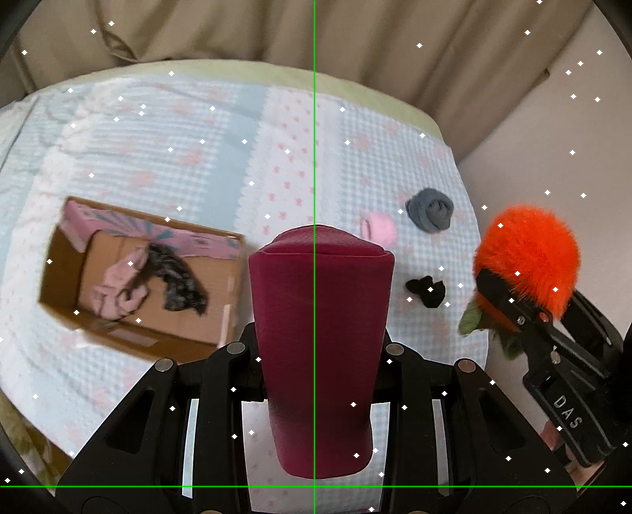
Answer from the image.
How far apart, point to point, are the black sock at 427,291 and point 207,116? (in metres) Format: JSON {"value_m": 0.570}
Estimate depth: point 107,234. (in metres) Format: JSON {"value_m": 0.311}
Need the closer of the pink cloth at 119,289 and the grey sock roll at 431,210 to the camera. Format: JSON {"value": "pink cloth"}
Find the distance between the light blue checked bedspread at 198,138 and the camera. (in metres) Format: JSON {"value_m": 0.424}
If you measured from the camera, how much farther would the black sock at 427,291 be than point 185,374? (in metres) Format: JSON {"value_m": 0.326}
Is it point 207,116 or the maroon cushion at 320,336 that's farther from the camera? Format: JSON {"value": "point 207,116"}
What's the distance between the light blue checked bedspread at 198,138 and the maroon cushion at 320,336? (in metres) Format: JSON {"value_m": 0.495}
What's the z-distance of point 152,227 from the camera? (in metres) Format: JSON {"value_m": 0.275}
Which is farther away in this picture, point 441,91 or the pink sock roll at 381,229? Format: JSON {"value": "point 441,91"}
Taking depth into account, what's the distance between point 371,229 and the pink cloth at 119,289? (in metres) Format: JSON {"value_m": 0.420}
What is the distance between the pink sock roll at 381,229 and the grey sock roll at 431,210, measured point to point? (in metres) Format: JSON {"value_m": 0.117}
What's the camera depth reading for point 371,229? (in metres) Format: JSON {"value_m": 0.400}
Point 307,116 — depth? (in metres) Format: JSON {"value_m": 0.508}
